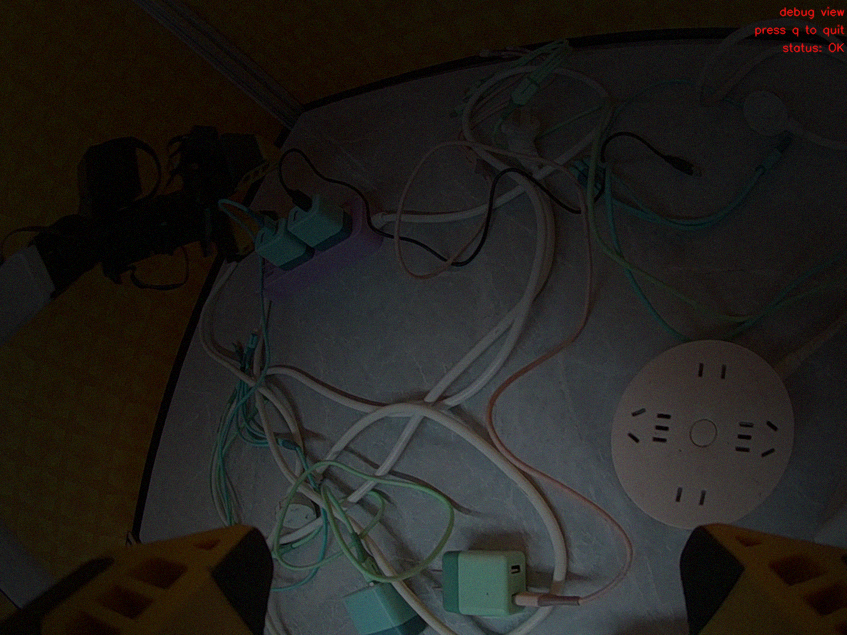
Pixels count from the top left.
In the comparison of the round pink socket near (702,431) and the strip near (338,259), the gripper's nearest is the round pink socket.
